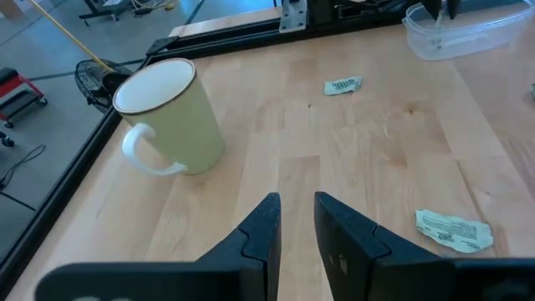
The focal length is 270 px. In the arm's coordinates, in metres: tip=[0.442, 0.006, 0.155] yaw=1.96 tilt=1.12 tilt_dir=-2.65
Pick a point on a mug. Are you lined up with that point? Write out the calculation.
Mug: pixel (160, 99)
Going straight down, the gripper lands: below the image
Gap right in the image ≈ -0.132 m
Gap up in the image ≈ 0.166 m
Image right, in the arm's axes = (cos(yaw), sin(yaw)) = (cos(1.96), sin(1.96)) = (-0.379, 0.925)
Image up, in the arm's axes = (-sin(yaw), cos(yaw)) = (-0.925, -0.379)
Move = gap right × image right + gap up × image up = -0.132 × (-0.379, 0.925) + 0.166 × (-0.925, -0.379) = (-0.104, -0.185) m
Target = tip + move = (0.442, 0.006) + (-0.104, -0.185) = (0.338, -0.179) m
Distance to move = √((-0.104)² + (-0.185)²) = 0.212 m
Lined up (within 0.02 m)? 0.212 ≥ 0.02, so no
